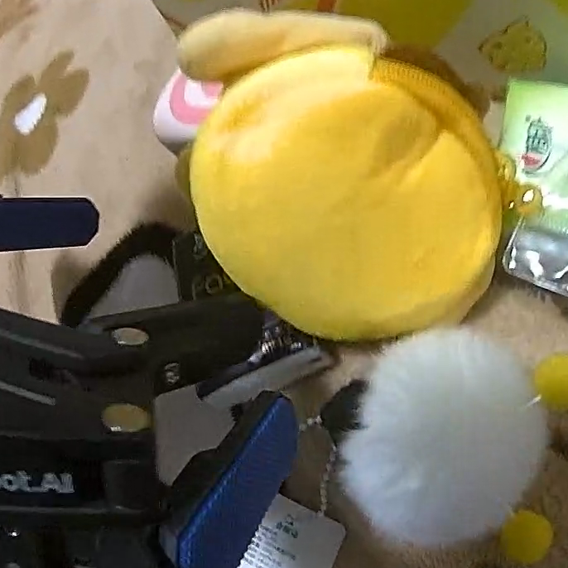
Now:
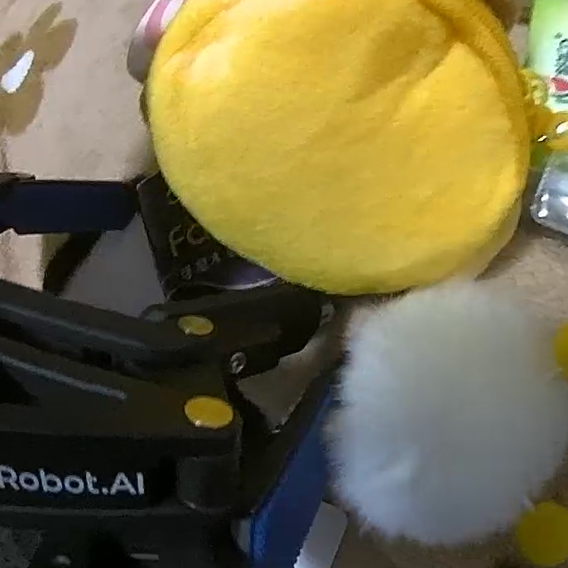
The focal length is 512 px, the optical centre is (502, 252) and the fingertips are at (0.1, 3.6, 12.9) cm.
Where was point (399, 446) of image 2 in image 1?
[408, 463]
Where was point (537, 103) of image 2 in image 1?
[508, 178]
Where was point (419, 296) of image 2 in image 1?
[415, 338]
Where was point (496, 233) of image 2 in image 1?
[475, 284]
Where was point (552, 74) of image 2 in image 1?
[522, 152]
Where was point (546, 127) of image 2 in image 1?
[515, 196]
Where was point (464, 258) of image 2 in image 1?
[450, 306]
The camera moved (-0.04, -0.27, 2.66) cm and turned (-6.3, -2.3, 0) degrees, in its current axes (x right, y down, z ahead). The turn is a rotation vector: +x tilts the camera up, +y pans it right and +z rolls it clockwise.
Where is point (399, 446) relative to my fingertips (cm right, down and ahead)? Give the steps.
Same point in image 1: (408, 463)
Lens distortion: large, but it has little effect on this depth
With the camera's turn undone = (408, 463) rotated by (6.3, 2.3, 0) degrees = (432, 399)
Shift in y = 399 - 446 = -47 px
Pixels from centre = 399 - 252 = 147 px
Depth = (focal length * move down - pixels from centre * move ahead) / shift = (512 * (-0.27) - 147 * 2.66) / (-47) = (-138.24 - 391.02) / (-47) = -529.26 / (-47) = 11.3 cm
Right of the camera: about -2.4 cm
Down from the camera: about 4.6 cm
From the fingertips = (right, down, depth) - fingertips = (-2.4, 4.6, 11.3) - (0.1, 3.6, 12.9) = (-2.5, 1.0, -1.6) cm
Between the fingers? maybe
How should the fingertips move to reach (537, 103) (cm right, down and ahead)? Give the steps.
Same point in image 1: (508, 178)
Lens distortion: too large to triangulate
Estimated depth: about 11.6 cm
Right of the camera = (x - centre x) * depth / focal length = (537 - 502) * 11.6 / 512 = 0.8 cm
Down from the camera = (y - centre y) * depth / focal length = (103 - 252) * 11.6 / 512 = -3.4 cm
From the fingertips = (right, down, depth) - fingertips = (0.8, -3.4, 11.6) - (0.1, 3.6, 12.9) = (0.7, -7.0, -1.3) cm
Between the fingers? no
